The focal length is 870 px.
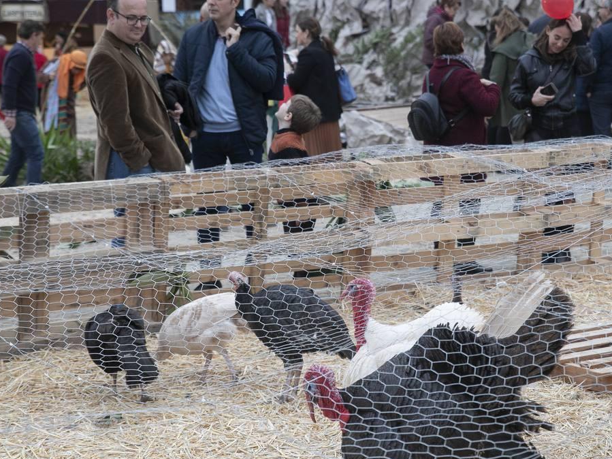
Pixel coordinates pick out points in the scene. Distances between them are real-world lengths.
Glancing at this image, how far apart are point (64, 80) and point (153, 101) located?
571 centimetres

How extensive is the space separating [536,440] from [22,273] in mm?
1936

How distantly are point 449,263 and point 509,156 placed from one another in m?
0.60

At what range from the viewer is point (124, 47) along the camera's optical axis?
376 cm

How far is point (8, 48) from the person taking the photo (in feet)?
48.6

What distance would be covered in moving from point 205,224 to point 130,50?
81 centimetres

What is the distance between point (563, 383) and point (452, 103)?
1.85 meters

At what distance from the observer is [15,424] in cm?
299

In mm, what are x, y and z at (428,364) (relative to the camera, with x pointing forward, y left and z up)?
(2401, -340, -376)

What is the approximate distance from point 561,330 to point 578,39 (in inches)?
119

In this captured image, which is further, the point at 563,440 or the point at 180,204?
the point at 180,204

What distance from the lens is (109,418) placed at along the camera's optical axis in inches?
119

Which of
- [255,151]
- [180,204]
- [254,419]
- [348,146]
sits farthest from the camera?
[348,146]

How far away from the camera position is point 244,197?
3726mm

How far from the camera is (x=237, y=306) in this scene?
124 inches

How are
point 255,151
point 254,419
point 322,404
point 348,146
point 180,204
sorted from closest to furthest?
point 322,404, point 254,419, point 180,204, point 255,151, point 348,146

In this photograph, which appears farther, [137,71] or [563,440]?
[137,71]

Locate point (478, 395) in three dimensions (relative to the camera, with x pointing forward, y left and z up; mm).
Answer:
(2331, -466, -449)

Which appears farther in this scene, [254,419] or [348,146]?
[348,146]

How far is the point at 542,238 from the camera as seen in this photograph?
10.9 ft

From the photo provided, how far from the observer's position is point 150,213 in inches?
142

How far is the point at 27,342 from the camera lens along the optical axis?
358cm

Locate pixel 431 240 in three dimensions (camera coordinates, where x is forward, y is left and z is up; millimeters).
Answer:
(3746, -542, -46)
